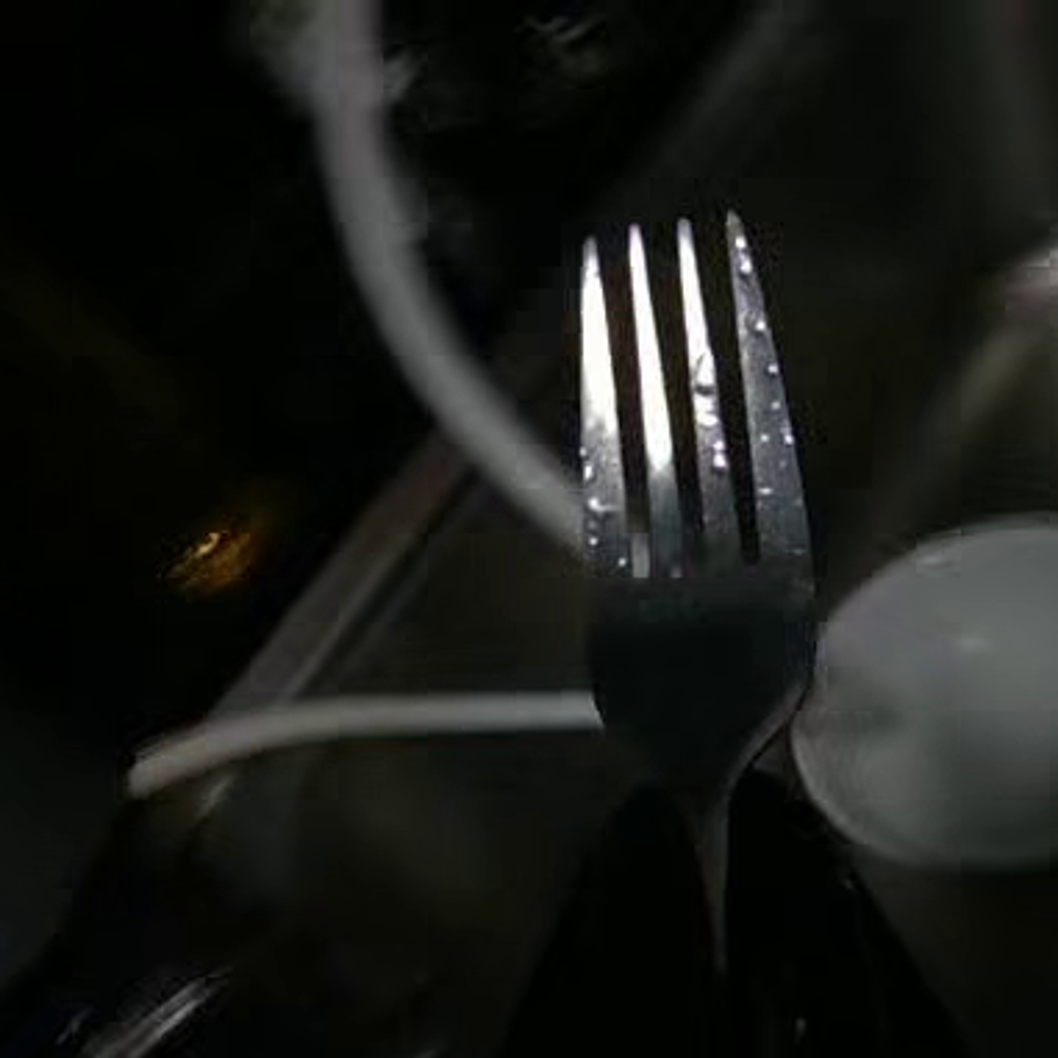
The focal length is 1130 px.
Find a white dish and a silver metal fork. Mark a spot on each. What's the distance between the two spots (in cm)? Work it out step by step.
White dish: pixel (1014, 692), depth: about 43.0 cm
Silver metal fork: pixel (701, 651), depth: about 11.0 cm
Gap in the image plane: about 14.4 cm
Depth gap = 43.0 - 11.0 = 32.0 cm
Straight-line distance = sqrt(gap in the image plane^2 + depth gap^2) = sqrt(14.4^2 + 32.0^2) = 35.1 cm
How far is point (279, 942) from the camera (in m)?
0.295
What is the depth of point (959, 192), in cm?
48.8
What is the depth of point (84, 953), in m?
0.307
